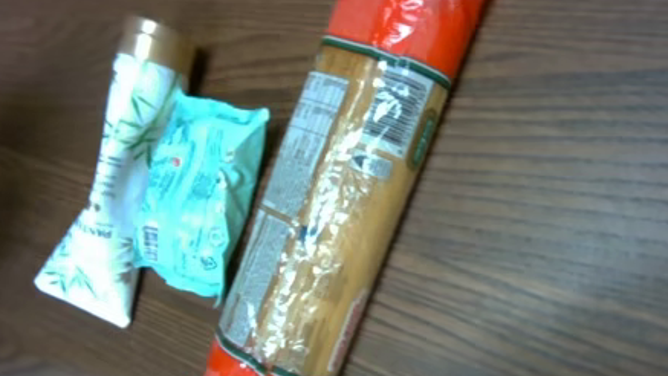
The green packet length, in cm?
Approximately 12.8 cm

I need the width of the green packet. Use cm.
Approximately 7.0 cm

